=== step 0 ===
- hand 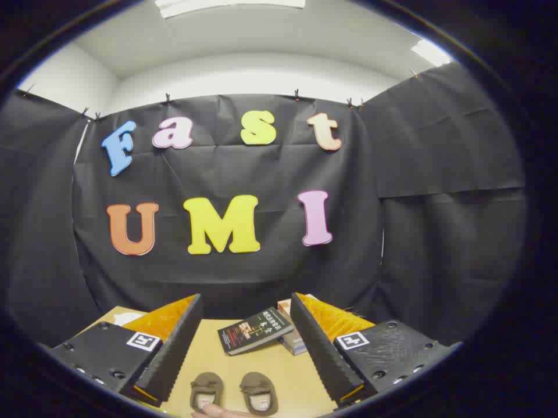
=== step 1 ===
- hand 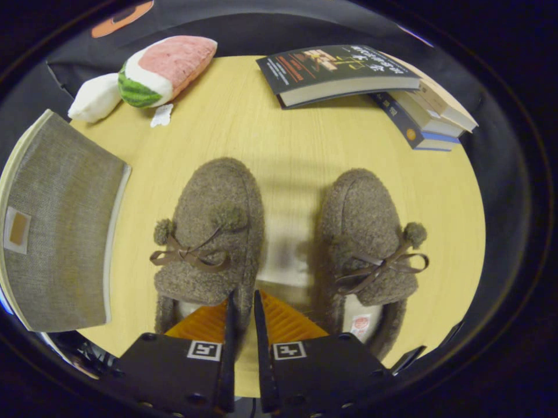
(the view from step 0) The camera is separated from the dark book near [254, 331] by 51.9 cm.
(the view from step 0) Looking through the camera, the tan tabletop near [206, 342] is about 49.9 cm away.
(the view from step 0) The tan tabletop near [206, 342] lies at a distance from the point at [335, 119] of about 152.2 cm.
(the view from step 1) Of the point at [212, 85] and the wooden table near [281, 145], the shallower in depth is the wooden table near [281, 145].
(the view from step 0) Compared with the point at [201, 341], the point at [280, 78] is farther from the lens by 60.4 cm.
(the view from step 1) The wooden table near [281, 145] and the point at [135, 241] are 23.0 cm apart.
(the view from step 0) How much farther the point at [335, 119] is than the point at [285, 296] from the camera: 18.9 cm.
